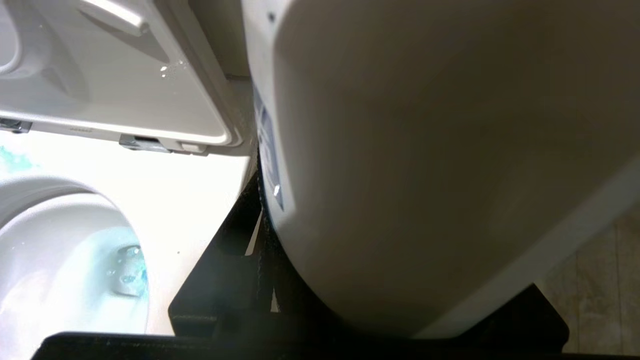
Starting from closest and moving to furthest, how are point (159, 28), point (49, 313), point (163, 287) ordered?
point (159, 28), point (163, 287), point (49, 313)

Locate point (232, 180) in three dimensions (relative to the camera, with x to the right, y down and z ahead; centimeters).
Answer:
(-10.0, 0.0, 36.2)

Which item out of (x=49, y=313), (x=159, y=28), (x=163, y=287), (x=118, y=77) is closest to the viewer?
(x=159, y=28)

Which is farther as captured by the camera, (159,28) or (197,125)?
(197,125)

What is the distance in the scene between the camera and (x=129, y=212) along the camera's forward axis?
13.76 inches

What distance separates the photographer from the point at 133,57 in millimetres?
227

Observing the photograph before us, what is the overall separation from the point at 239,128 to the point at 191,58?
0.318 ft

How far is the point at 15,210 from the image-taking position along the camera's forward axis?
386 mm

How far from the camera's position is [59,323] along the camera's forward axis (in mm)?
447

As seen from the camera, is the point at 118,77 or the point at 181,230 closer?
the point at 118,77

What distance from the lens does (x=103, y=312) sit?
471 mm

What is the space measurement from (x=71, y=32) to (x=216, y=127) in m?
0.121

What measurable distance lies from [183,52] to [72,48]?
0.084 m

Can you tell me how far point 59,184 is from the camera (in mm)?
367

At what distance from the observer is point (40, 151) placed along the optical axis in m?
0.359

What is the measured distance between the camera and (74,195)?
38.9 cm

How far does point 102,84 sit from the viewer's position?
0.861ft

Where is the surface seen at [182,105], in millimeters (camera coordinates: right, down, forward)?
(-119, -65, 275)

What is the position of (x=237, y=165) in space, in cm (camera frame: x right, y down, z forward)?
(-9.4, -1.8, 36.5)

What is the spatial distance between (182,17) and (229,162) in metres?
0.180

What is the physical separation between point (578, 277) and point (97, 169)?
35.28 inches

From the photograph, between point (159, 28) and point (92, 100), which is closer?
point (159, 28)

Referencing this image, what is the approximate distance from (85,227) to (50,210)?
5.4 cm
